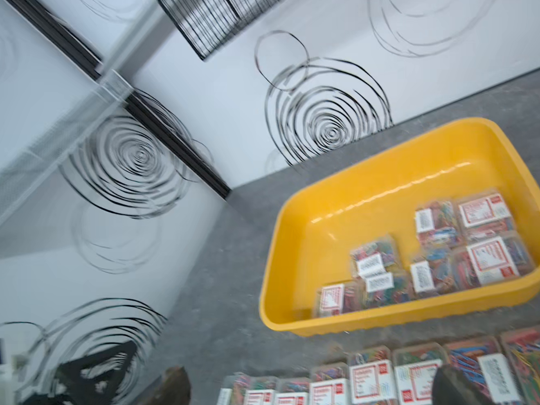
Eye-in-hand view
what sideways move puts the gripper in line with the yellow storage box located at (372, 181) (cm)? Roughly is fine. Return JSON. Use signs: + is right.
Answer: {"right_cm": 10}
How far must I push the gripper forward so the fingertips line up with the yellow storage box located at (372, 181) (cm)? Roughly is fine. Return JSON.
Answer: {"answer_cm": 38}
